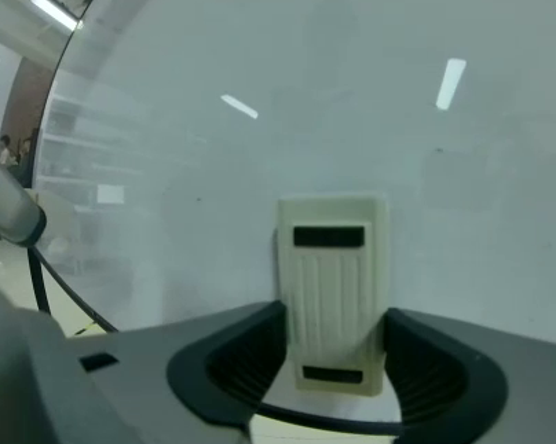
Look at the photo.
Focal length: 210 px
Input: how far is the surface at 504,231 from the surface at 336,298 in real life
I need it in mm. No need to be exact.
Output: ~118 millimeters.
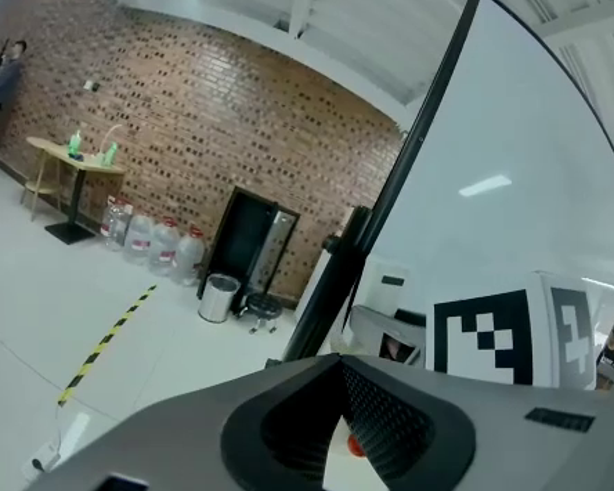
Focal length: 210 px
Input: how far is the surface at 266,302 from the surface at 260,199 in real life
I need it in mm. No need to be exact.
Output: ~888 millimeters.
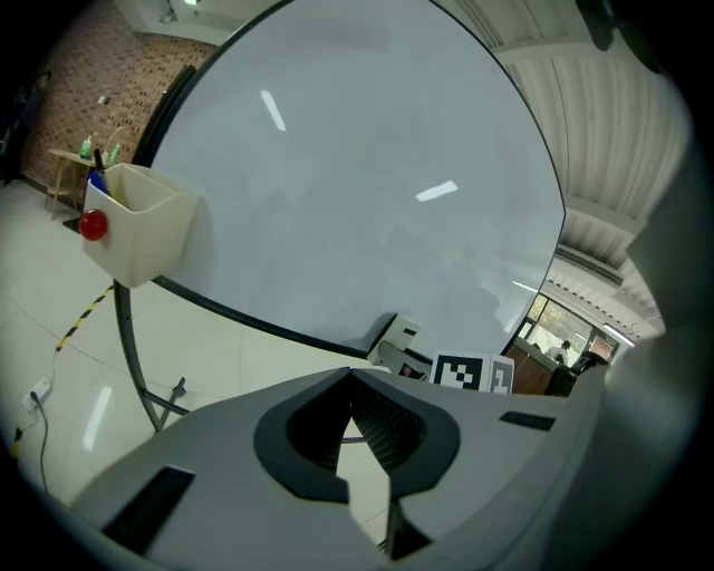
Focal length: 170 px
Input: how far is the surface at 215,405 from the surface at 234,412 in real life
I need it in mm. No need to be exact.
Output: ~12 millimeters.
